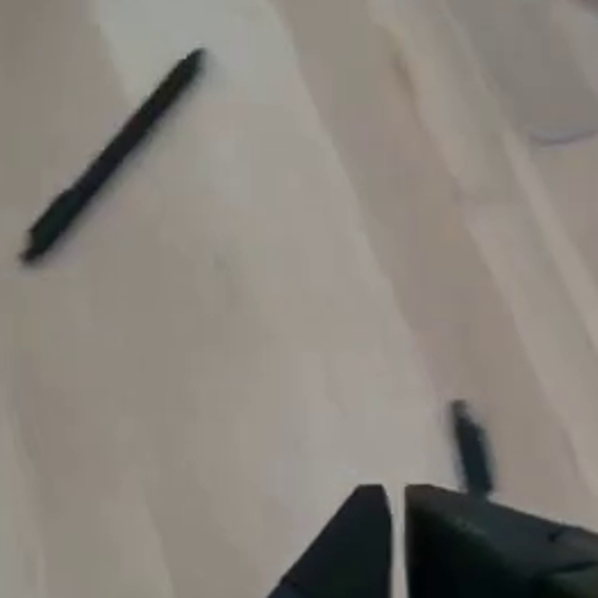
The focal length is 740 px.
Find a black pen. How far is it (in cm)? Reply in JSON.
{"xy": [51, 226], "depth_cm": 36.1}
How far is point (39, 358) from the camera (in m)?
0.35
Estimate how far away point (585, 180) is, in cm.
37.5
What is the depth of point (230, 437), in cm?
34.0
